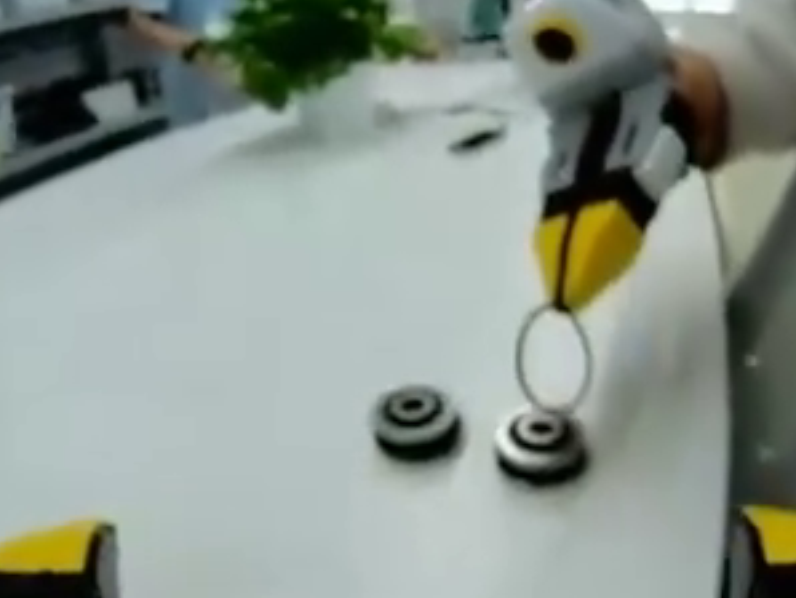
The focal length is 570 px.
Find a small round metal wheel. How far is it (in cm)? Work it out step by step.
Position in the image: (415, 420)
Edge pixels: (372, 423), (460, 423)
Span in the image = 460 − 372 = 88 px
Actual span ≈ 4.2 cm
Distance from the camera = focal length × actual span ÷ span in the image = 570 × 4.2 ÷ 88 = 27.2 cm
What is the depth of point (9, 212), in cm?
83.6
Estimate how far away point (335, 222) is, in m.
0.578
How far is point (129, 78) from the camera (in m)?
2.563
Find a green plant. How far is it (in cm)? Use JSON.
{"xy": [303, 33], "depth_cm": 85.3}
